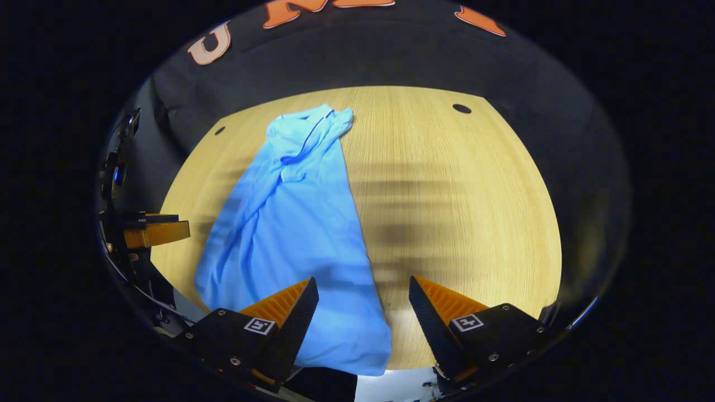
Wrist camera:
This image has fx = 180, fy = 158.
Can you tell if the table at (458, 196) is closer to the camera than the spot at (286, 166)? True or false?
true

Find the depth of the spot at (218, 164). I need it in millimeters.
369 millimeters

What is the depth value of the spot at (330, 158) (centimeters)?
29.8 centimeters

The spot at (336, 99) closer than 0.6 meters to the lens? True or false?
true

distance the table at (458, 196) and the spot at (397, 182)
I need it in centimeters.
9.6 centimeters

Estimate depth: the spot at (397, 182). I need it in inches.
10.3 inches

